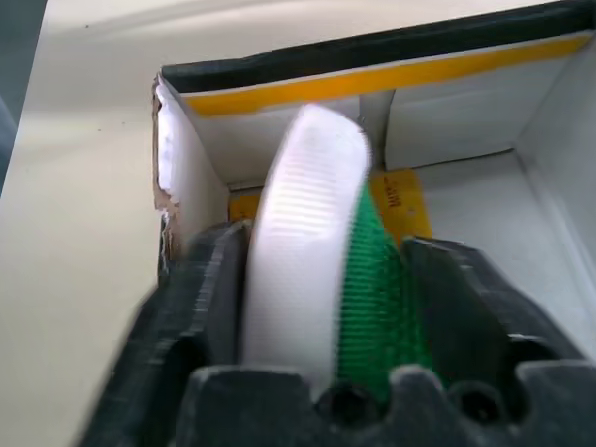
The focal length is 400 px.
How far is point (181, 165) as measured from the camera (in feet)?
0.345

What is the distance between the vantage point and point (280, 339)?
0.078 metres

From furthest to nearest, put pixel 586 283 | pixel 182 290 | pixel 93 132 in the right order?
pixel 93 132, pixel 586 283, pixel 182 290

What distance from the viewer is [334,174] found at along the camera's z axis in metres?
0.092

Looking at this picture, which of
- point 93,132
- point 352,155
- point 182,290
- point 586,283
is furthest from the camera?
point 93,132

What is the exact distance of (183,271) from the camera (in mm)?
72

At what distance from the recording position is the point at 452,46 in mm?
104

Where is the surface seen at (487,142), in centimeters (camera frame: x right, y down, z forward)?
(7.3, -3.1, 15.1)

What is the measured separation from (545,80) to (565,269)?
0.067m

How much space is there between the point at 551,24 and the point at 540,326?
0.271ft

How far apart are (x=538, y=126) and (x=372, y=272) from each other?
0.317ft

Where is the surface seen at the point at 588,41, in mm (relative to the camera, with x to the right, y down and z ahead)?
(80, -50, 107)

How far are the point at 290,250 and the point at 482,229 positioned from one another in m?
0.098

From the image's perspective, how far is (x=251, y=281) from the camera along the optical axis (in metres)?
0.081

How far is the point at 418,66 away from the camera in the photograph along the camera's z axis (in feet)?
0.357

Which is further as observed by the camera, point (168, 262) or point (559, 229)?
point (559, 229)

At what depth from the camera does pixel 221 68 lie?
10.3cm

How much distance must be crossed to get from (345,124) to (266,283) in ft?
0.155

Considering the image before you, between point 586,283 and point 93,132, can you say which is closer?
point 586,283

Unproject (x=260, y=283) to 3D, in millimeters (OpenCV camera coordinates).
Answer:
(-8, 12, 80)

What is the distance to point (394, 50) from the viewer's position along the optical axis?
10.3cm

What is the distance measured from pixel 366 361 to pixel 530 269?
90 millimetres

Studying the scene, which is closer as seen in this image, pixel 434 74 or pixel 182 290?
pixel 182 290
